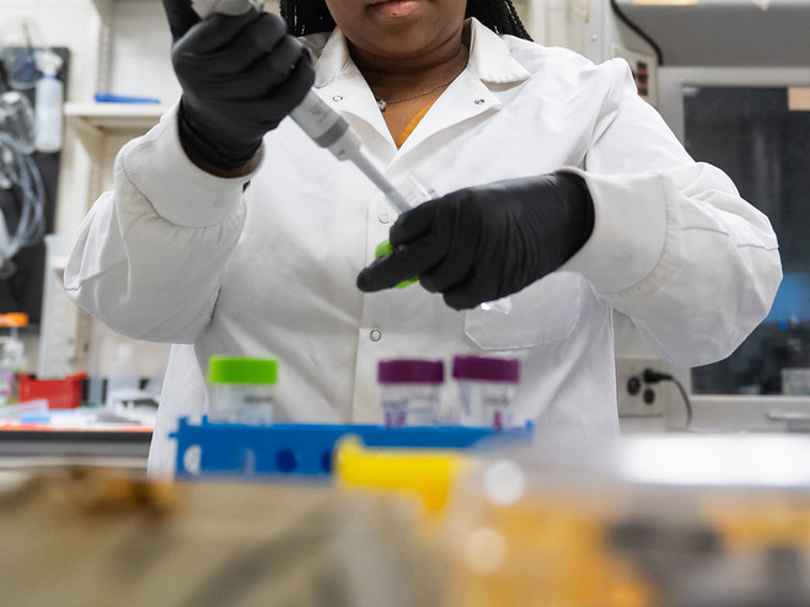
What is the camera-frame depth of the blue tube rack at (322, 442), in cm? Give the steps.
Opposite edges: (171, 437), (529, 437)
Physical span parallel to the image plane ~ 20.6 cm
Apparent span = 529 - 171 = 358 px
Focal length ~ 970 px
Depth = focal length * physical span / apparent span = 970 * 20.6 / 358 = 55.8 cm
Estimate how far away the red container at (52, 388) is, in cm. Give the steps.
Opposite edges: (18, 393), (82, 390)
Physical span parallel to the image plane ~ 19.7 cm
Apparent span = sqrt((82 - 18)**2 + (393 - 390)**2) = 64 px
Depth = focal length * physical span / apparent span = 970 * 19.7 / 64 = 298.6 cm
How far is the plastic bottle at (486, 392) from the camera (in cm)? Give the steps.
Opposite edges: (486, 356), (486, 427)
Physical span parallel to the image plane ~ 4.7 cm
Apparent span = 427 - 356 = 71 px
Depth = focal length * physical span / apparent span = 970 * 4.7 / 71 = 64.2 cm
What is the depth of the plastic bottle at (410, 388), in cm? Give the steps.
Opposite edges: (410, 358), (410, 426)
Physical span parallel to the image plane ~ 4.5 cm
Apparent span = 426 - 358 = 68 px
Depth = focal length * physical span / apparent span = 970 * 4.5 / 68 = 64.2 cm
